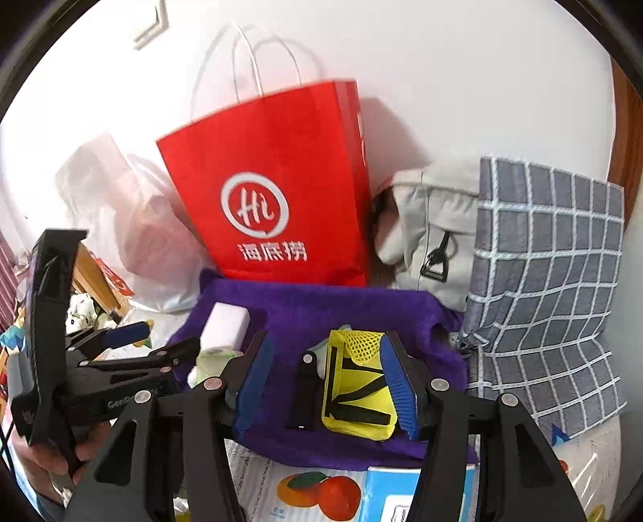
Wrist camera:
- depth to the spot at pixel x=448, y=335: 0.27 m.
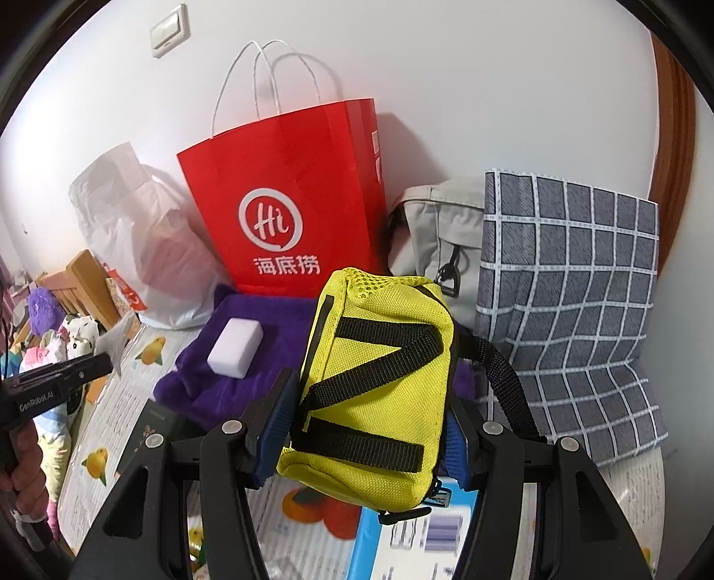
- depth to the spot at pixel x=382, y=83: 0.26 m.
